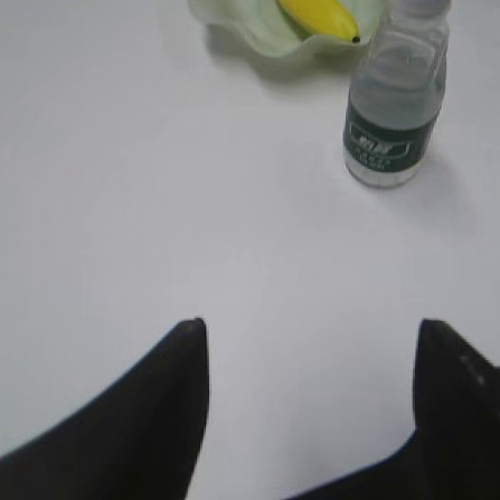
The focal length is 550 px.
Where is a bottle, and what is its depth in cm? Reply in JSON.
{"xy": [395, 97], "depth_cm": 29.9}
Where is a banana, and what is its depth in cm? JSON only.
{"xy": [315, 10], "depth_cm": 43.6}
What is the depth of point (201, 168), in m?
0.410
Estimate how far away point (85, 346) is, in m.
0.345
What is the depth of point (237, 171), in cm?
40.7
